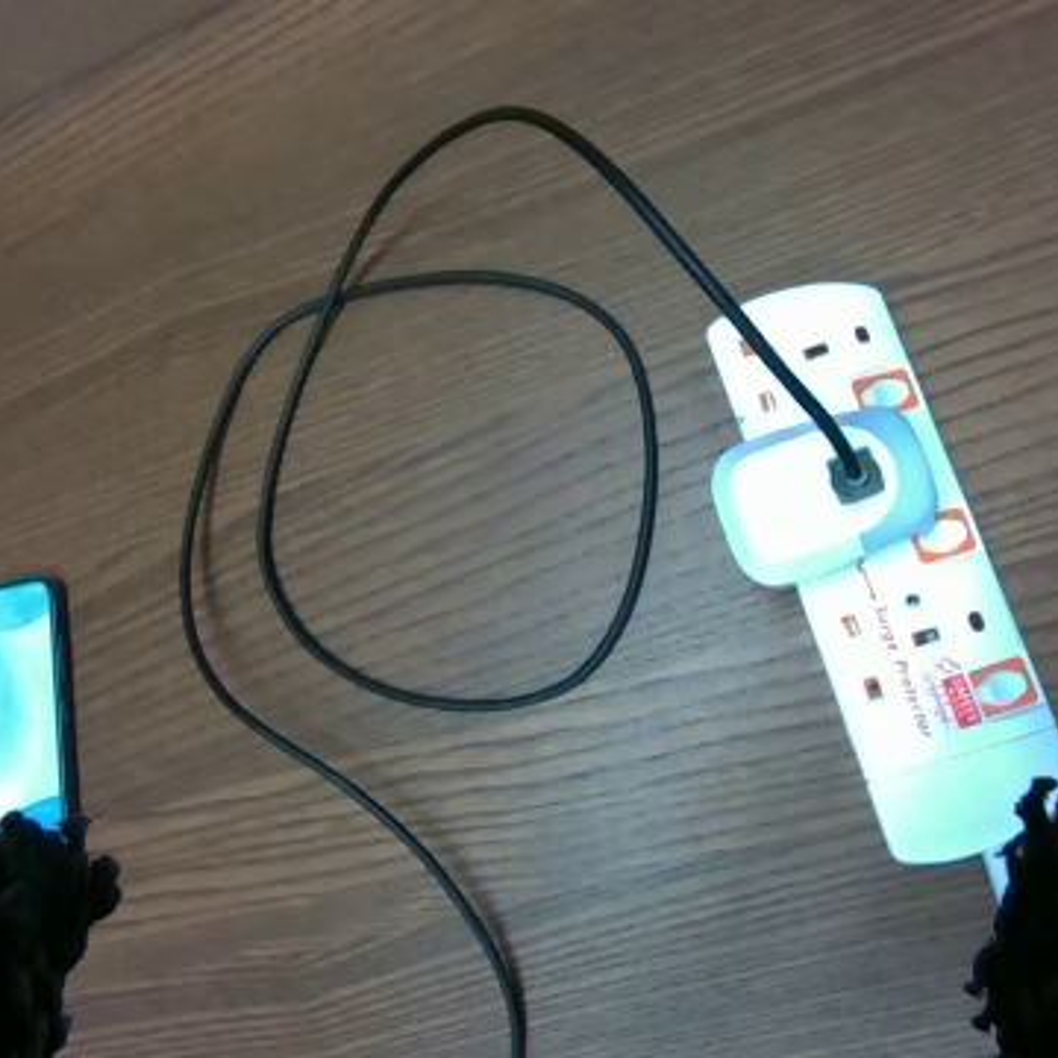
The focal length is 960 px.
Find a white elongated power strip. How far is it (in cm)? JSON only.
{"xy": [933, 677], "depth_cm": 32.0}
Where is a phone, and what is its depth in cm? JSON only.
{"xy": [1, 627], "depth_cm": 45.0}
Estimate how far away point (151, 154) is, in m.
0.48
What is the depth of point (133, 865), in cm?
42.2
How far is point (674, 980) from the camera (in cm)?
35.4
